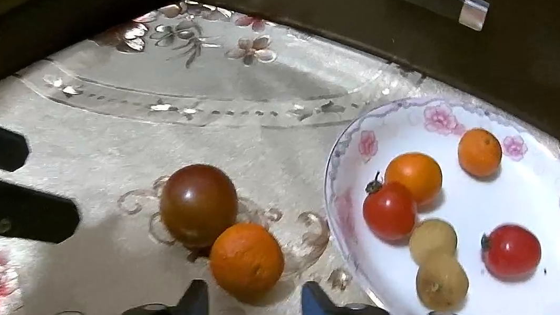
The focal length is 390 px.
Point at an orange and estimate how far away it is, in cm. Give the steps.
Position in the image: (248, 261)
Endpoints: (217, 237), (276, 284)
Size in the image = √((276 − 217)² + (284 − 237)²) = 75 px
Physical size ≈ 3.4 cm
Depth = focal length × physical size / size in the image = 390 × 3.4 / 75 = 17.7 cm
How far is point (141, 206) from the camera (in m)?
0.220
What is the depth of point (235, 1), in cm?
35.2
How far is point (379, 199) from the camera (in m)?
0.190
